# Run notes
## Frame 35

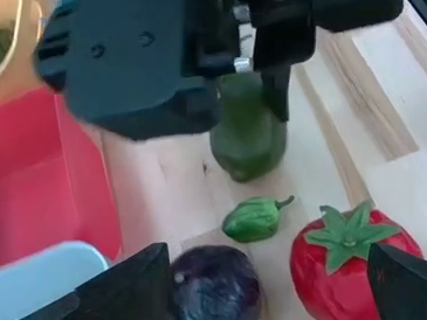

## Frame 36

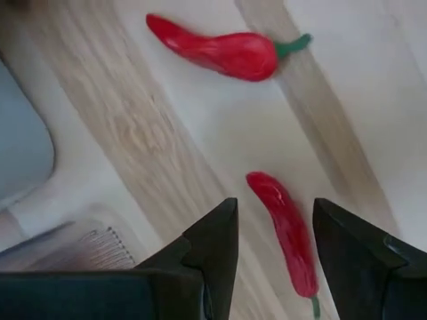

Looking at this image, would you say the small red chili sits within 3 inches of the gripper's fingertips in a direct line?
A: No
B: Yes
B

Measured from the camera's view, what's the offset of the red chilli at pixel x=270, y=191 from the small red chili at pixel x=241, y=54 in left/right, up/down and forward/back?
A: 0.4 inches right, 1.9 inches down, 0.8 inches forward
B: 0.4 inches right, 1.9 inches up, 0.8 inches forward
A

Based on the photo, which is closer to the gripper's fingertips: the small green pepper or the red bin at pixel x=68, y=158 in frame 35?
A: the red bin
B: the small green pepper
B

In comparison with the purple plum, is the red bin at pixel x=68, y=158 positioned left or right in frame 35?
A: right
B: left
B

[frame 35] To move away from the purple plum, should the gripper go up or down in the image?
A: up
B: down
A

